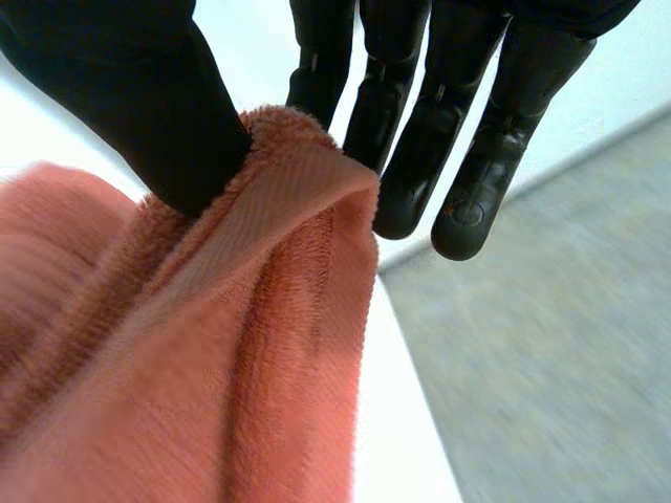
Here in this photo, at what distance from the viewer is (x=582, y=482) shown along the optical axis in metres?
0.50

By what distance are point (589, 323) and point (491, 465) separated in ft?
0.81

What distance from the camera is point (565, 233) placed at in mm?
697

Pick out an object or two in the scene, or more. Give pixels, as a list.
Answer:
- orange towel (231, 368)

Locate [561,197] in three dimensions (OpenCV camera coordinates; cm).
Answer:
(41.4, -9.1, 74.1)

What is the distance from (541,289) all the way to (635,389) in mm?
188

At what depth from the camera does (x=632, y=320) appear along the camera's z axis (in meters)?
0.57

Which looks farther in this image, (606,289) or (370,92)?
(606,289)

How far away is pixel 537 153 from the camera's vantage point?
2.405ft

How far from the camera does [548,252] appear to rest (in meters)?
0.69

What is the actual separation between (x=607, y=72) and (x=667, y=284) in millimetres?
333

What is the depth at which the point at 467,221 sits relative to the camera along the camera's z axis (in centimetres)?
11.7

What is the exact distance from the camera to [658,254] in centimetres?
59.8

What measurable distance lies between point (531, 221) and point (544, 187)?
8.2 centimetres

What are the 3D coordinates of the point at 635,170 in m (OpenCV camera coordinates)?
(0.515, -0.132, 0.692)

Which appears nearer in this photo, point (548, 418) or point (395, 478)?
point (395, 478)

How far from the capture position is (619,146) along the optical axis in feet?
2.42

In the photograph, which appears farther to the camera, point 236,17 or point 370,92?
point 236,17
